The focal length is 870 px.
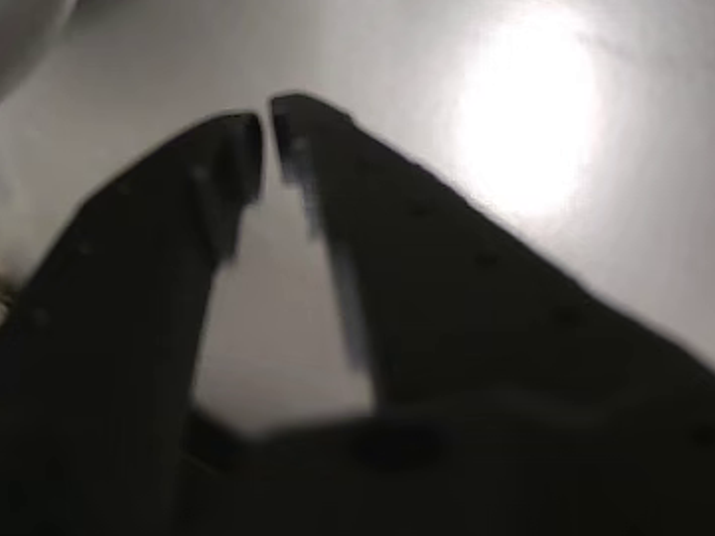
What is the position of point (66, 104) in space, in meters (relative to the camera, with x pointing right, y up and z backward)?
(-0.076, 0.042, -0.212)

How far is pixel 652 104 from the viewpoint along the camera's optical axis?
0.423ft

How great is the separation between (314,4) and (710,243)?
83 mm

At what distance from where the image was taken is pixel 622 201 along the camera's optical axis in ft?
0.474

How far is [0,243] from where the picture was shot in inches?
11.32

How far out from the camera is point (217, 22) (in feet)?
0.547

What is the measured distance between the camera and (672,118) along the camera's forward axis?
5.06 inches

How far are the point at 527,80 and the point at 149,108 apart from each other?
0.095 metres

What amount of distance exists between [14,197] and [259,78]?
12.7 cm

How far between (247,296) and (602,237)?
10.8 cm

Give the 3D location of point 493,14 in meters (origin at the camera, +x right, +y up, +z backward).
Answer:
(0.022, 0.041, -0.134)

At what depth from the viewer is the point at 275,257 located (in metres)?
0.210

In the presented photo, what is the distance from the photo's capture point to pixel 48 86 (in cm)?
21.1

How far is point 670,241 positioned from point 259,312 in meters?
0.120

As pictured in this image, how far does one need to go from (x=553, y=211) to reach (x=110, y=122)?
113 mm

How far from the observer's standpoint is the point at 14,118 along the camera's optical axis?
0.230m

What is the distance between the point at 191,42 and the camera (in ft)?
0.572

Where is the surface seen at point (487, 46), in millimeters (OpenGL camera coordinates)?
(22, 37, -139)
